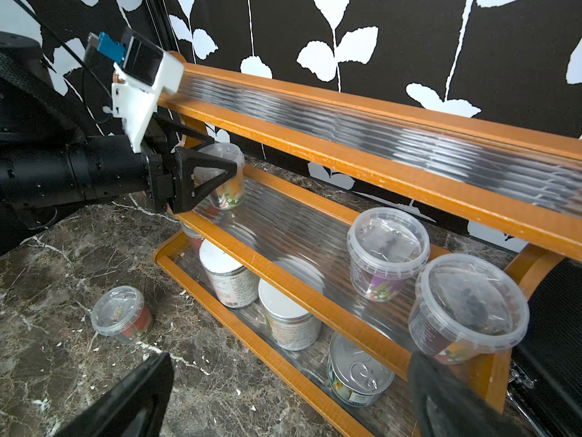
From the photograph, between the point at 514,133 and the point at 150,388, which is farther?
the point at 514,133

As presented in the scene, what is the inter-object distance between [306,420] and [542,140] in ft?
1.169

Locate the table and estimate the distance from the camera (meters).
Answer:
[50,335], 0.400 meters

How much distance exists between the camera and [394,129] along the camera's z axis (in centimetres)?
20.4

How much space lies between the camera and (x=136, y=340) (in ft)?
1.251

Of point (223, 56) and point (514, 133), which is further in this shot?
point (223, 56)

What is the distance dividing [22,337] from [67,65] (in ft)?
1.761

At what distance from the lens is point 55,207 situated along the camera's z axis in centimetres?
21.2

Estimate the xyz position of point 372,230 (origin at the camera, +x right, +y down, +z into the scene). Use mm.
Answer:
(77, 11, 232)

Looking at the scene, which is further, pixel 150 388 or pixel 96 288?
pixel 96 288

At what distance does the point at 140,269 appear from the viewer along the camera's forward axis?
482 millimetres

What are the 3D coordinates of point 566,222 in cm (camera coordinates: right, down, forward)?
(13.8, 0.2, 12.5)

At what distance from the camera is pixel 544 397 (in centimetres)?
28.0

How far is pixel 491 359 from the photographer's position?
0.628ft

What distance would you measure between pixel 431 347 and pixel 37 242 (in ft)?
2.553

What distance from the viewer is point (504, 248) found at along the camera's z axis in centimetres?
47.6

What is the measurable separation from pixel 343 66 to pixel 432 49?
0.484 ft

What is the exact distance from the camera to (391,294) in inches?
9.44
